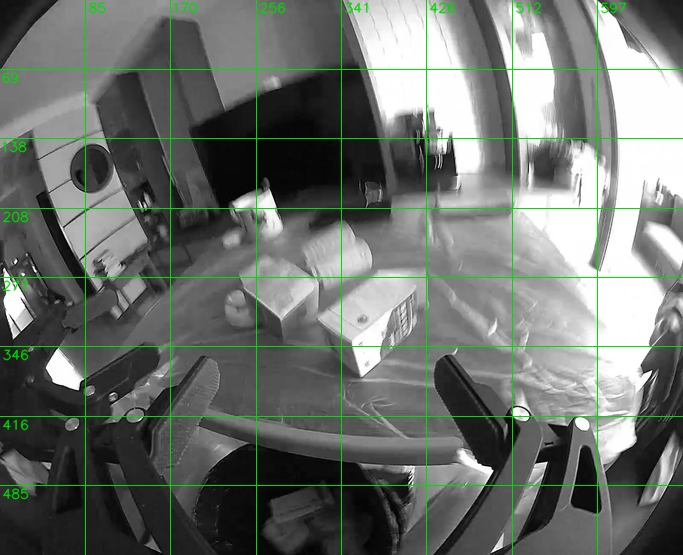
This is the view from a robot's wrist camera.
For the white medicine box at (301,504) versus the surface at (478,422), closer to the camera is the surface at (478,422).
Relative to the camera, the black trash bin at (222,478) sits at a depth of 0.8 ft.
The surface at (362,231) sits 1.3 ft from the camera.
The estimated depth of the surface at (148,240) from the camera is 7.6 ft.
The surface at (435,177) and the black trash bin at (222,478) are 4.8 ft apart.
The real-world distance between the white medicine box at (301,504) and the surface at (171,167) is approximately 8.8 ft.
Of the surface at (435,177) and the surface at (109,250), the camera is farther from the surface at (109,250).
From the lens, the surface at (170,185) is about 6.8 ft away.
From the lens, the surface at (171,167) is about 6.6 ft away.
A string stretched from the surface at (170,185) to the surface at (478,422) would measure 9.1 ft.
